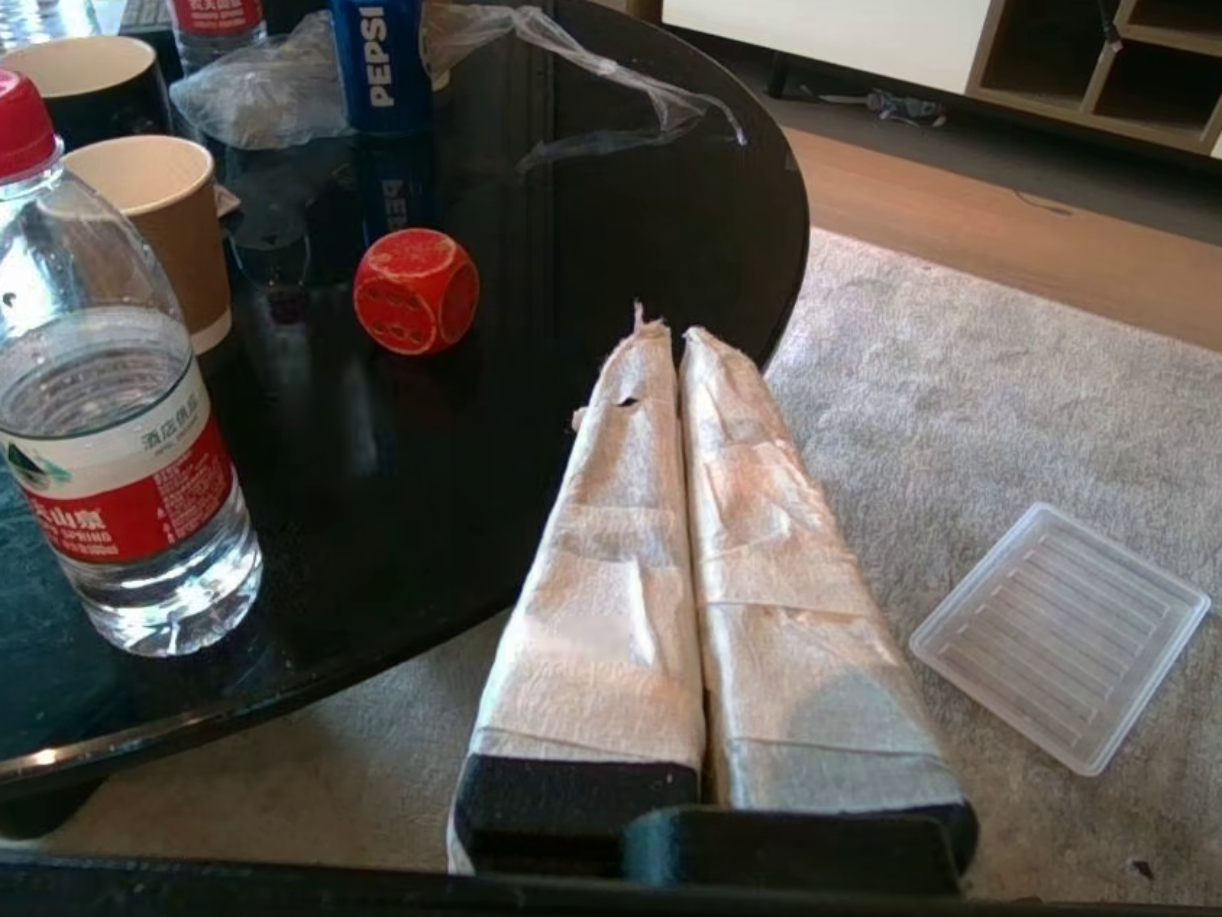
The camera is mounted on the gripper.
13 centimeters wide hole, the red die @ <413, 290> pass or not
yes
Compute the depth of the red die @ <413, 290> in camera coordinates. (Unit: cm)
45.7 centimeters
